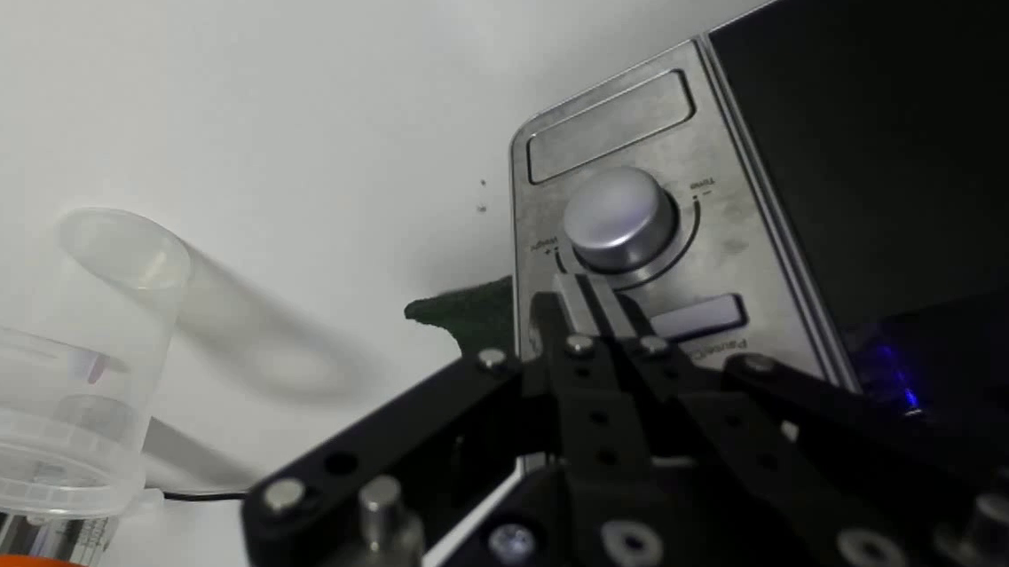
Does the round knob at <618, 220> have a width larger than 46 mm? (yes/no)
No
In image coordinates, must the round knob at <618, 220> move up or down to reach the smaller button at <713, 315>?
down
Holding the camera still, in which sideways direction must the smaller button at <713, 315> be moved to be centred in the image?
left
